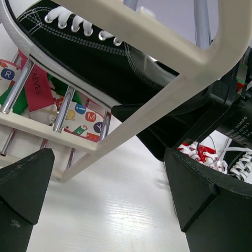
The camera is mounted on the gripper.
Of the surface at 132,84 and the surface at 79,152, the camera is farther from the surface at 79,152.
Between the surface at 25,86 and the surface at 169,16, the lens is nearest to the surface at 25,86.
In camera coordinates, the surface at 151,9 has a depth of 0.593 metres.
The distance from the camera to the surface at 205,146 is 0.566 metres.
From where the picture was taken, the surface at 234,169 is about 0.586 metres away.
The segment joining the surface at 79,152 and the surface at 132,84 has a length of 0.242 metres.
